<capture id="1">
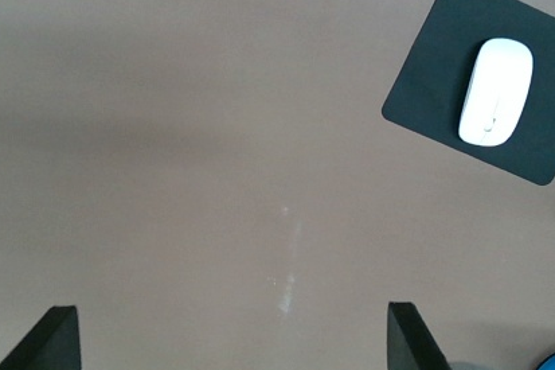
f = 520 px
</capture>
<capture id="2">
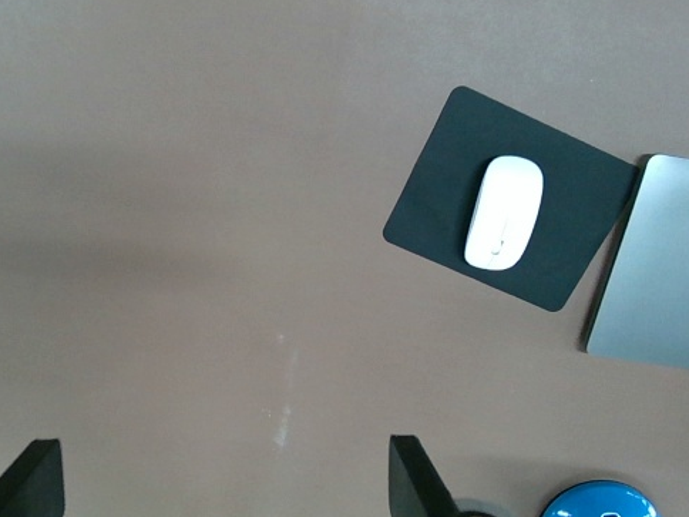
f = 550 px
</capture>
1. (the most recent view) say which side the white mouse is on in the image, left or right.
right
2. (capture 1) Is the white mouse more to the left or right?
right
